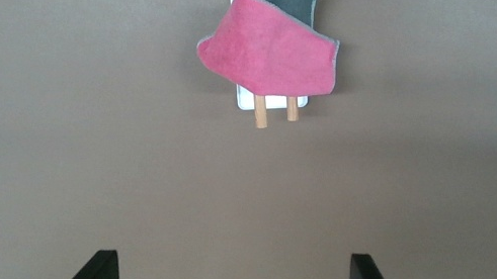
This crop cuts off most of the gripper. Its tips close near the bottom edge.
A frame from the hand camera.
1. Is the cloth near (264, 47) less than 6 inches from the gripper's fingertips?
nope
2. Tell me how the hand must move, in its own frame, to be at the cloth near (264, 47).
right: 0.6 inches / up: 5.1 inches / forward: 12.0 inches
